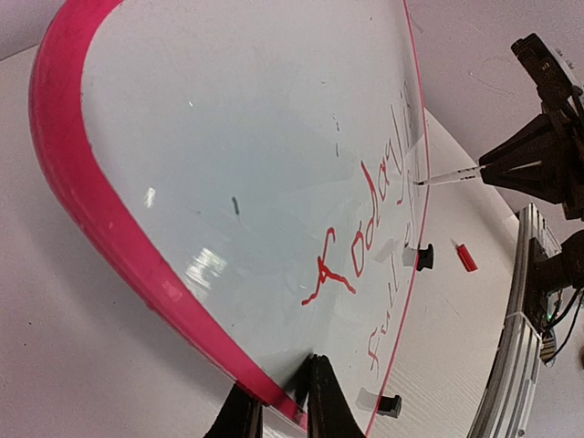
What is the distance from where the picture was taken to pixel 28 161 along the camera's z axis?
21.6 cm

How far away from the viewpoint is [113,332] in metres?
0.191

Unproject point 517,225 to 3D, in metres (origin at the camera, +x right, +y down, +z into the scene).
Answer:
(0.475, 0.023, 0.505)

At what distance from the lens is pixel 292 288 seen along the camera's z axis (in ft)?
0.338

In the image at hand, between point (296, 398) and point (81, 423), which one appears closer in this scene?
point (296, 398)

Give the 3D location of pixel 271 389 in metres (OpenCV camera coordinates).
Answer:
(-0.003, 0.048, 0.077)

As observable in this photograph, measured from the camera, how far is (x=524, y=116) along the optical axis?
17.78 inches

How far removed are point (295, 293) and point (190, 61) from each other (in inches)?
3.11

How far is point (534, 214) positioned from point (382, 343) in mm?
542

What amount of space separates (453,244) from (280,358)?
1.230ft

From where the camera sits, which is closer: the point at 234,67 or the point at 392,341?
the point at 234,67

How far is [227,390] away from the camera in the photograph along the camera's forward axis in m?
0.204

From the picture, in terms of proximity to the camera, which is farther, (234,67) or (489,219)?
(489,219)

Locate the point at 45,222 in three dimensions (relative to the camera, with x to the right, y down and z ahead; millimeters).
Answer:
(-194, 6, 203)

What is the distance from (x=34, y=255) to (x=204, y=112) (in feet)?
0.711

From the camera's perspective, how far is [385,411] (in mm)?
211

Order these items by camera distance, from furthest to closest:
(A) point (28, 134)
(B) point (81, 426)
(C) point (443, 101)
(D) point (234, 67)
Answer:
1. (C) point (443, 101)
2. (A) point (28, 134)
3. (B) point (81, 426)
4. (D) point (234, 67)

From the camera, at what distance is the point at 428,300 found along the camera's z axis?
31.8cm

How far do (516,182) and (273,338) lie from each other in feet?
0.839

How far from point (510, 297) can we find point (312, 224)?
464 mm

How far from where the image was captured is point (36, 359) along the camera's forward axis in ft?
0.513

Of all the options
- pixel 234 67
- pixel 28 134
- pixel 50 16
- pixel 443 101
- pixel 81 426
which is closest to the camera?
pixel 234 67

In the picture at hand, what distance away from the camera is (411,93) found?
0.267 meters
